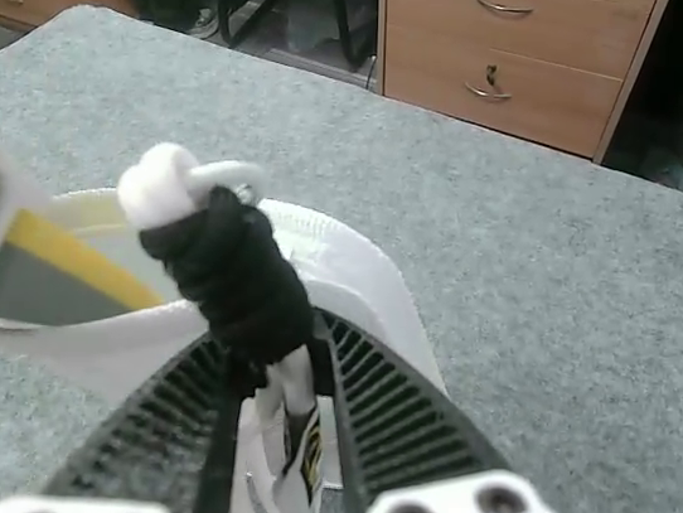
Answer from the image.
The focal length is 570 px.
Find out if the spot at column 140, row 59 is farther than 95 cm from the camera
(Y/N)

N

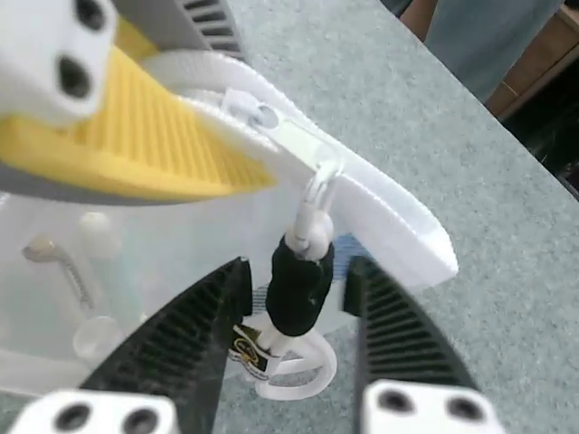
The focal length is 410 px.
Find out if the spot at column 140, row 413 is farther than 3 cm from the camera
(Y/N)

Y

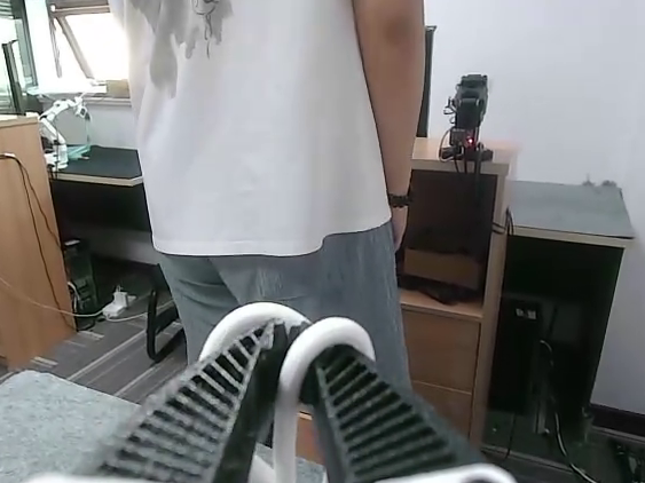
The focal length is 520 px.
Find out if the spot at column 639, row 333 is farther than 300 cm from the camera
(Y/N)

N

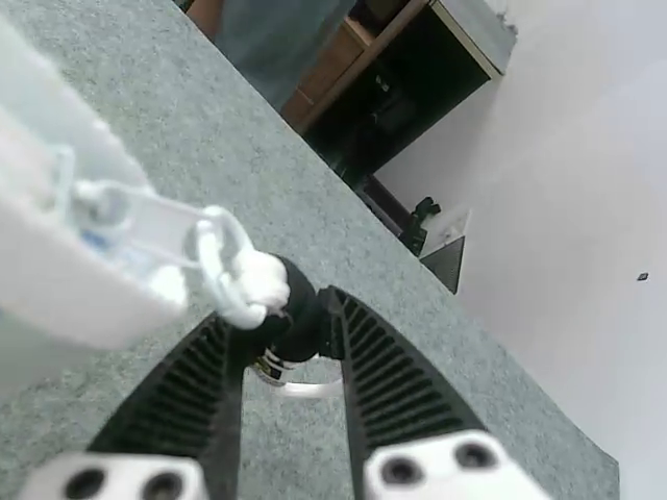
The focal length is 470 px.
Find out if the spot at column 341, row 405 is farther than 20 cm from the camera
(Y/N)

Y

